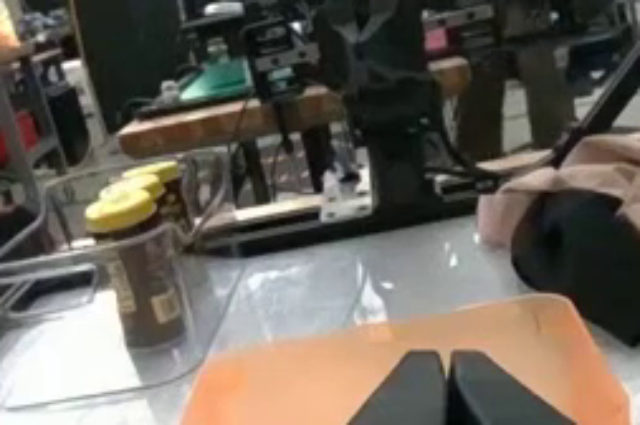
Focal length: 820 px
Suppose the image were accidentally flipped left-to-right. On which side of centre would the green-lidded spice jar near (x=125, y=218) then be, right or left? Answer in JSON. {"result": "right"}
Suppose a sheet of paper hides the photo's left half. Would most of the green-lidded spice jar be hidden? Answer in JSON. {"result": "yes"}
